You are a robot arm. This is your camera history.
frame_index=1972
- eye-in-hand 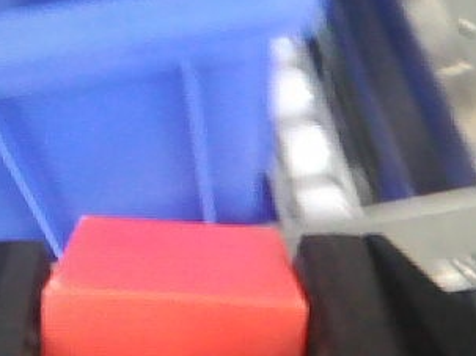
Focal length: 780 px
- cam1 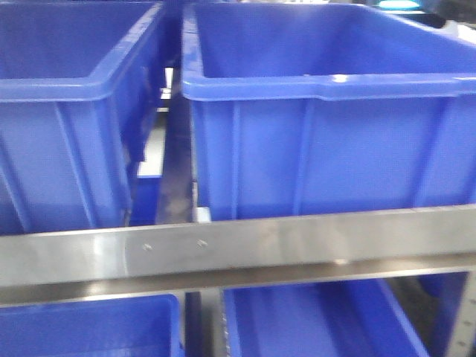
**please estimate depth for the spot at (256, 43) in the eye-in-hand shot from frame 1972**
approximately 24.4 cm

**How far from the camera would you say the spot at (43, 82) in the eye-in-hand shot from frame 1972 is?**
approximately 23.9 cm

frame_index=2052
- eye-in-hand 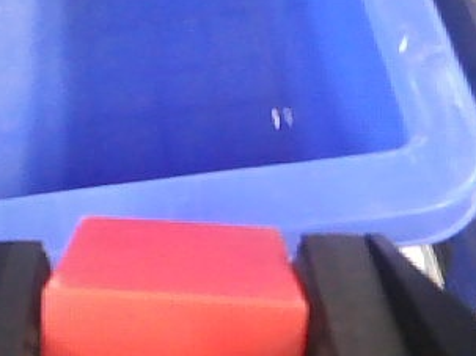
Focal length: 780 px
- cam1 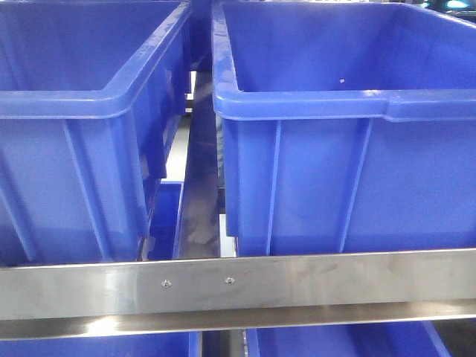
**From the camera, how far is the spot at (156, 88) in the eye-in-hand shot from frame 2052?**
approximately 39.7 cm

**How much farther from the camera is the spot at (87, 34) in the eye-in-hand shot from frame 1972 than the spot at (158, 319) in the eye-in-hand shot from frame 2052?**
13.2 cm

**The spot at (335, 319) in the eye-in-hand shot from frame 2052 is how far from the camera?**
approximately 9.7 cm

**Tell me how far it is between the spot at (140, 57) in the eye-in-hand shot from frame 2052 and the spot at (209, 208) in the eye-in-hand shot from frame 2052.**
approximately 24.6 cm

